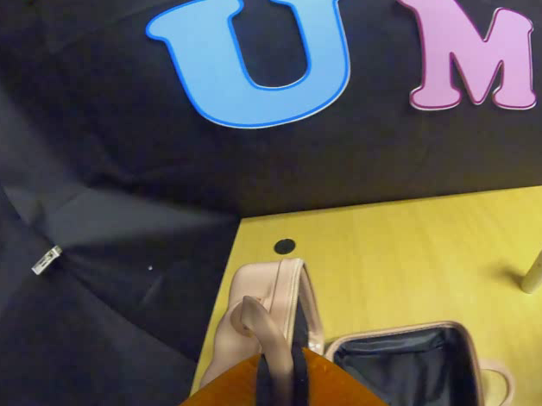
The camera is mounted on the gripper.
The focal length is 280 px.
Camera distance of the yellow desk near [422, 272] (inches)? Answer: 20.6 inches.
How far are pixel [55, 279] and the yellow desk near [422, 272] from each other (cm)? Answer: 89.5 centimetres.
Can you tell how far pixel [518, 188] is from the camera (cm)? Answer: 63.2 centimetres.
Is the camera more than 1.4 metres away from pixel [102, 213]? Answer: No.
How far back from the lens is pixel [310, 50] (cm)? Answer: 41.1 centimetres.
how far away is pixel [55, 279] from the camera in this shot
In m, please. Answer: 0.537 metres.
